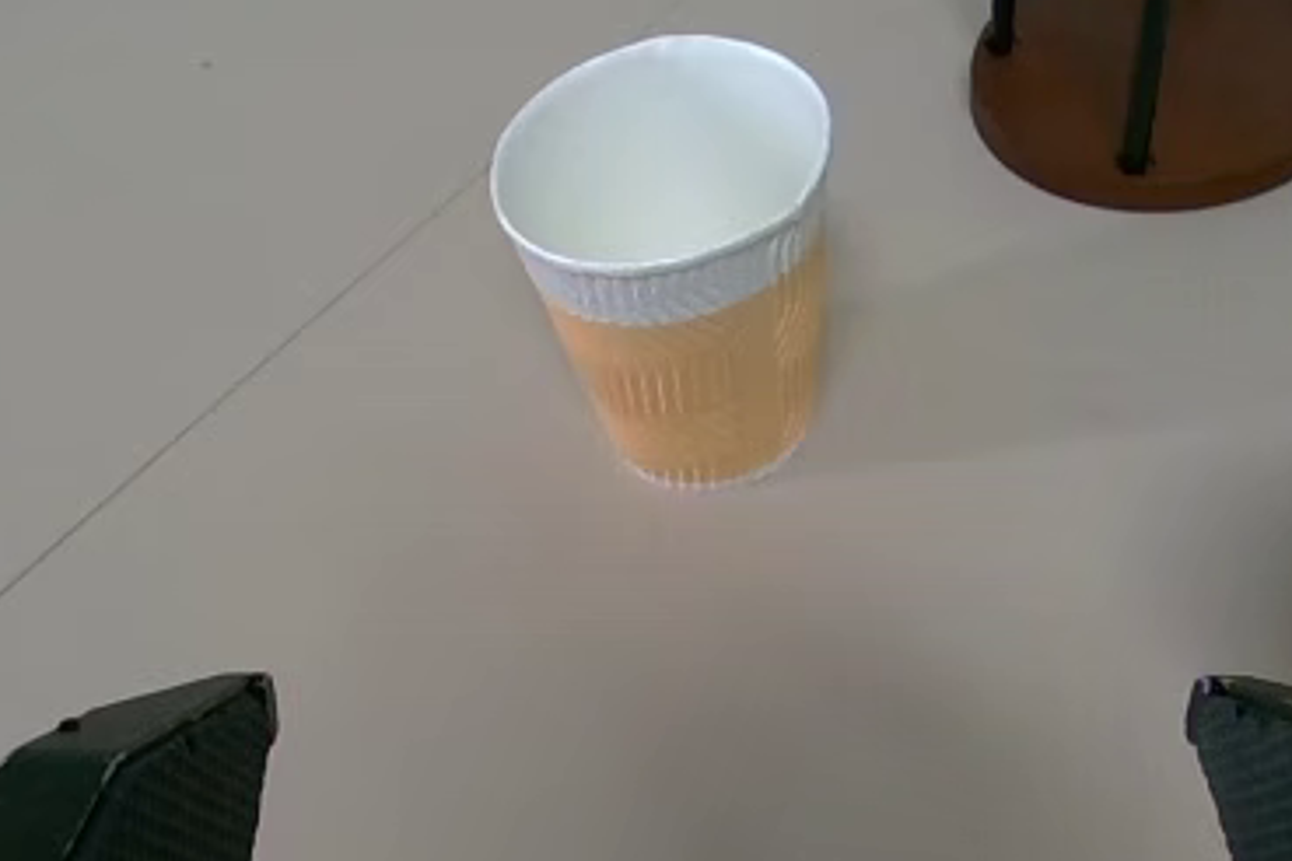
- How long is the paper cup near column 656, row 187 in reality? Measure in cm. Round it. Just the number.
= 10
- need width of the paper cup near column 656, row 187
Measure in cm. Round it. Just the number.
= 7
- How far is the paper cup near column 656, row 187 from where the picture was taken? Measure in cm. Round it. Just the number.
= 33
